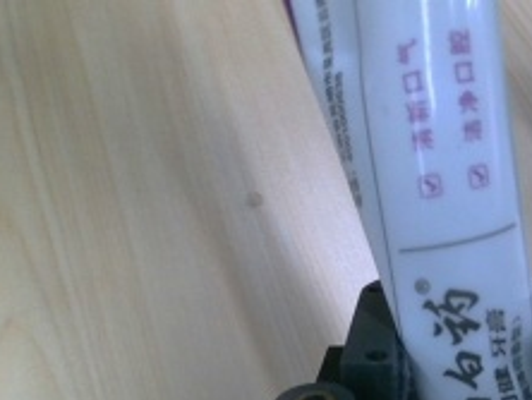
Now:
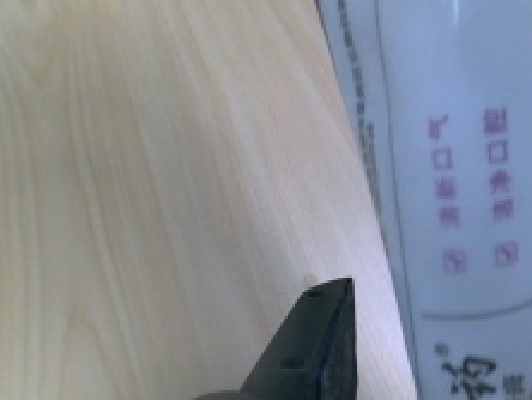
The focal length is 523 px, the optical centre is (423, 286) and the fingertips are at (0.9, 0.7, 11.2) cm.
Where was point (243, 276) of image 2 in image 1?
[184, 190]
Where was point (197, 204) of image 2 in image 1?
[138, 112]
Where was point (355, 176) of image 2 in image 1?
[307, 94]
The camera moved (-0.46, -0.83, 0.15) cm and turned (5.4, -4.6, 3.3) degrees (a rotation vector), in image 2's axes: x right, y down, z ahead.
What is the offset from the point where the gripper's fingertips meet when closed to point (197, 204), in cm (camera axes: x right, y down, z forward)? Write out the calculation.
In image 1: (138, 112)
Lens distortion: small, but the shift is too small to rely on once the turn is undone
Estimated depth: about 21.1 cm
Right of the camera = (x - centre x) * depth / focal length = (197 - 423) * 21.1 / 523 = -9.1 cm
Down from the camera = (y - centre y) * depth / focal length = (204 - 286) * 21.1 / 523 = -3.3 cm
Offset = (right, down, depth) - fingertips = (-9.1, -3.3, 21.1) - (0.9, 0.7, 11.2) = (-10.0, -4.0, 9.9) cm
Between the fingers? no
